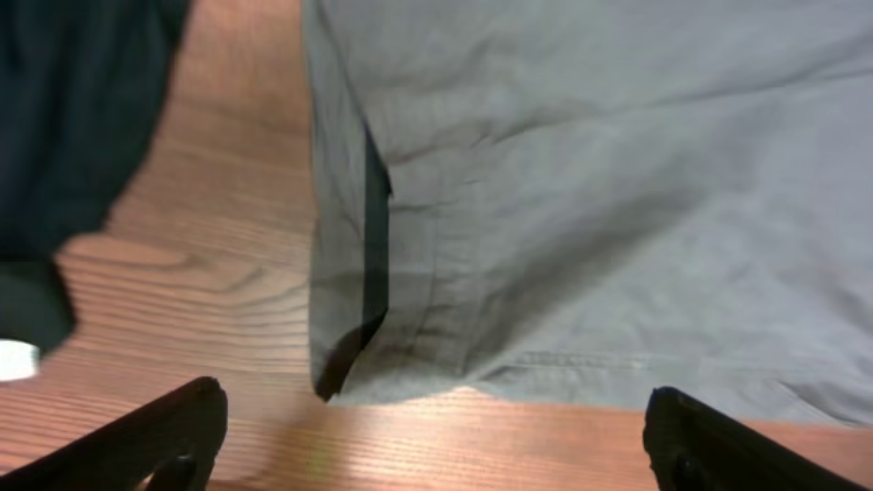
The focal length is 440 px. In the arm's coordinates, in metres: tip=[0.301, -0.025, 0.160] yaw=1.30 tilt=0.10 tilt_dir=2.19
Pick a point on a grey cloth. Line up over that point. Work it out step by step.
Grey cloth: at (625, 141)
Going straight down, the gripper lands at: (417, 197)
Offset right in the picture ≈ 0.115 m
Offset up in the picture ≈ 0.032 m
Picture right, in the arm's axes = (cos(yaw), sin(yaw)) = (cos(1.30), sin(1.30)) = (0.267, 0.964)
Picture up, in the arm's axes = (-sin(yaw), cos(yaw)) = (-0.964, 0.267)
Move = offset right × picture right + offset up × picture up = 0.115 × (0.267, 0.964) + 0.032 × (-0.964, 0.267) = (0.000, 0.119) m
Target = tip + move = (0.301, -0.025) + (0.000, 0.119) = (0.301, 0.094) m
Distance to move = √(0.000² + 0.119²) = 0.119 m
Lined up before the move (within 0.02 m)? 0.119 ≥ 0.02, so no
